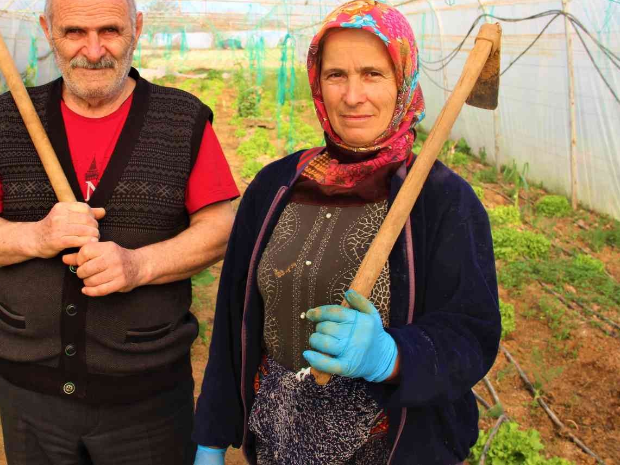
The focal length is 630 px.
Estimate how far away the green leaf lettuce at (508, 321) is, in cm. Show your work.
Edges: (501, 300), (504, 337)
Actual span ≈ 26.2 cm
Span in the image = √((504 − 501)² + (337 − 300)²) = 37 px
Distance from the camera = focal length × actual span ÷ span in the image = 630 × 26.2 ÷ 37 = 446.1 cm
